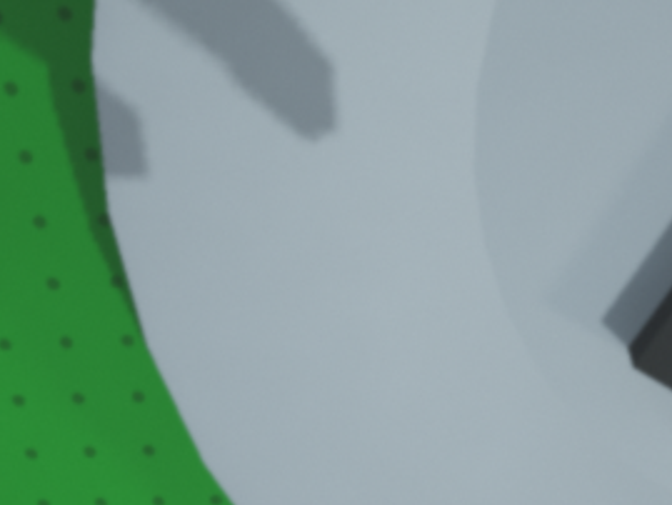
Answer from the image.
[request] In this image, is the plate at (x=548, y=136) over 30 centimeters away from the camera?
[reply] No
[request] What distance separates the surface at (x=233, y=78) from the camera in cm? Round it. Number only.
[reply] 15
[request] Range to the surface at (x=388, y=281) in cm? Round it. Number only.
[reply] 16
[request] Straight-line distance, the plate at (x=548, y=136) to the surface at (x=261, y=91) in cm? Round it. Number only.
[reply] 4
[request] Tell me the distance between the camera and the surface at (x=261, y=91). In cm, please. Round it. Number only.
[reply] 15
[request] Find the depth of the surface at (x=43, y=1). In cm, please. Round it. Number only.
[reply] 17
